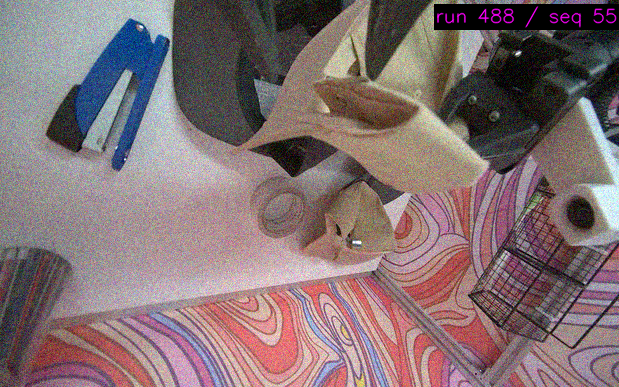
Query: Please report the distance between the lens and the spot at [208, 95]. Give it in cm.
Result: 28.0
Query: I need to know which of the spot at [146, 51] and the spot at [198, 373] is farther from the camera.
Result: spot at [198, 373]
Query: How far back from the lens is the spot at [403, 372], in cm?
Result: 49.9
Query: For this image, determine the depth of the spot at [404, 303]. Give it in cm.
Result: 69.3
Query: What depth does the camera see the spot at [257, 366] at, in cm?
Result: 39.7
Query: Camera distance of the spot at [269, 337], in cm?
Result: 45.2
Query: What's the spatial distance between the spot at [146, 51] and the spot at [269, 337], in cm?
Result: 48.4
